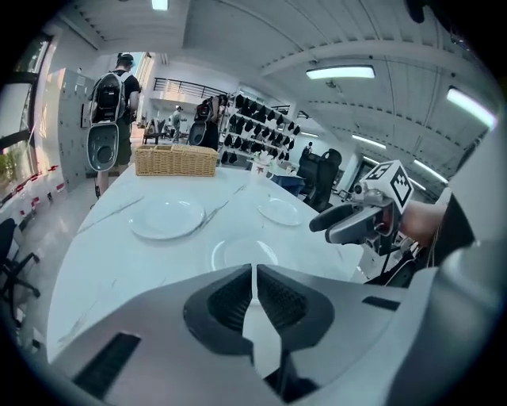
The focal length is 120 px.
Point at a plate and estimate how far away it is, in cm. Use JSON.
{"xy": [279, 210], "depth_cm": 37.9}
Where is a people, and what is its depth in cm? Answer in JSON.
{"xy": [219, 101], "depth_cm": 163.5}
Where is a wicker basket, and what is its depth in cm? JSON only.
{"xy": [159, 159], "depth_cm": 33.8}
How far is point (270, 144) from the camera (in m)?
2.955
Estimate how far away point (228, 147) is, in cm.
252.2
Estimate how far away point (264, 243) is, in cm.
23.9
